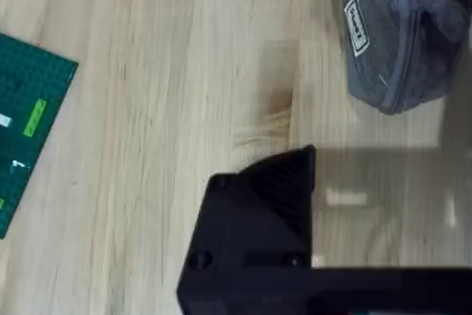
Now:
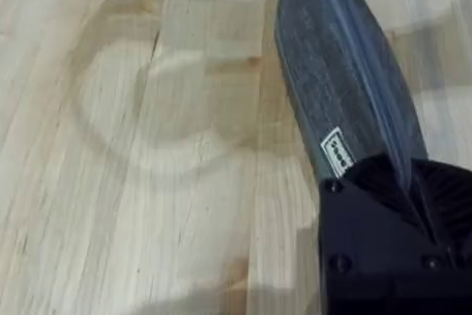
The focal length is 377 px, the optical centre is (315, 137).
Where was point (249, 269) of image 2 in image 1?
[293, 101]
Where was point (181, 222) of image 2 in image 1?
[238, 60]
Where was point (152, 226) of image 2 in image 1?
[216, 62]
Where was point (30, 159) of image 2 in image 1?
[118, 4]
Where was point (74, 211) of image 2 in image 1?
[156, 48]
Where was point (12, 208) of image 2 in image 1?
[112, 44]
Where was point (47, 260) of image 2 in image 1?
[141, 84]
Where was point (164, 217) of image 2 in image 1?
[224, 55]
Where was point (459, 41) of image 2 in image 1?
out of view
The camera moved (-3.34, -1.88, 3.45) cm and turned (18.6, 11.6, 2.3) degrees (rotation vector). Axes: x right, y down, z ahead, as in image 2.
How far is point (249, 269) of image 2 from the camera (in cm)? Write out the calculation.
Match in image 1: (293, 101)
Lens distortion: small
Without the rotation = (293, 101) rotated by (-18.6, -11.6, -2.3) degrees = (213, 229)
Shift in y = 229 - 269 = -40 px
Pixels from centre = 229 - 137 = 92 px
Depth = (focal length * move down - pixels from centre * move ahead) / shift = (377 * (-1.88) - 92 * 3.45) / (-40) = (-708.76 - 317.4) / (-40) = -1026.16 / (-40) = 25.7 cm
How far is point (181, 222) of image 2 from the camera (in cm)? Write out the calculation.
Match in image 1: (238, 60)
Lens distortion: small
Without the rotation = (238, 60) rotated by (-18.6, -11.6, -2.3) degrees = (154, 188)
Shift in y = 188 - 222 = -34 px
Pixels from centre = 188 - 137 = 51 px
Depth = (focal length * move down - pixels from centre * move ahead) / shift = (377 * (-1.88) - 51 * 3.45) / (-34) = (-708.76 - 175.95) / (-34) = -884.71 / (-34) = 26.0 cm
